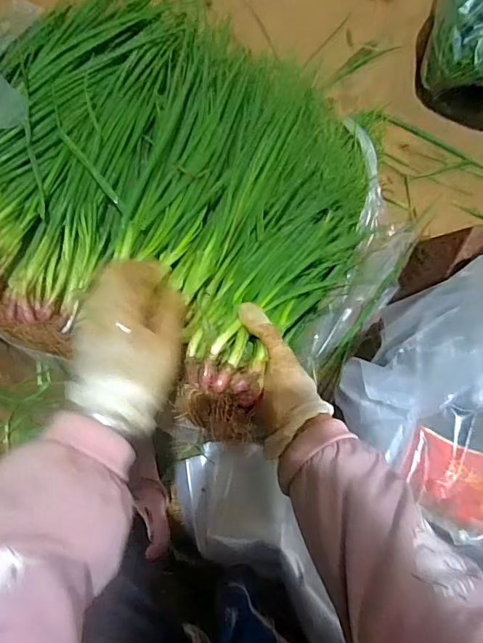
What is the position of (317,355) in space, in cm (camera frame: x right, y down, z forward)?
(11.3, 6.0, 76.0)

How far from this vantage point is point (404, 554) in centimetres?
30.3

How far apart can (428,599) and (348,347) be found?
0.504 m

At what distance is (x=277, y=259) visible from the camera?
504 millimetres

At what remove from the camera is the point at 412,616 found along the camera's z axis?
0.901 ft

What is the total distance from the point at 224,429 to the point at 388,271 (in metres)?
0.496

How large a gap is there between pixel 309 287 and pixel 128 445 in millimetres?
306

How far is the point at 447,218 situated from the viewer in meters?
0.844

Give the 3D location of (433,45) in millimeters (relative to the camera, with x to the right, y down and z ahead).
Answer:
(295, -438, 824)

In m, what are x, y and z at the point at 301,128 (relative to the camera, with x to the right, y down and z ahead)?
(0.072, -0.259, 0.664)

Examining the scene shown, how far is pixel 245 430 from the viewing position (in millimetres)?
406

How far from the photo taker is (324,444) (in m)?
0.382

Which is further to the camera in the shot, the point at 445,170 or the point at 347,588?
the point at 445,170

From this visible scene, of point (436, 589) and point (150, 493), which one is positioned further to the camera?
point (150, 493)

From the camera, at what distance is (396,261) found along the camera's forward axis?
0.803 m

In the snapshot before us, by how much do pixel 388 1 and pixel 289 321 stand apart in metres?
0.743

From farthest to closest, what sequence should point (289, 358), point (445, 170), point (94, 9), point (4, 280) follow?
point (445, 170) > point (94, 9) > point (4, 280) > point (289, 358)

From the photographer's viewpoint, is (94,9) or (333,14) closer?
(94,9)

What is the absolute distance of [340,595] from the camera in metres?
0.309

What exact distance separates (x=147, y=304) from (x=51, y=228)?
0.799 ft

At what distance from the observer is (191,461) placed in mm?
679

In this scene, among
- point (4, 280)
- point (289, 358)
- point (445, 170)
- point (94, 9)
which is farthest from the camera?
point (445, 170)

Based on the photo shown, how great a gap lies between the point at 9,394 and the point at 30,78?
47.9cm
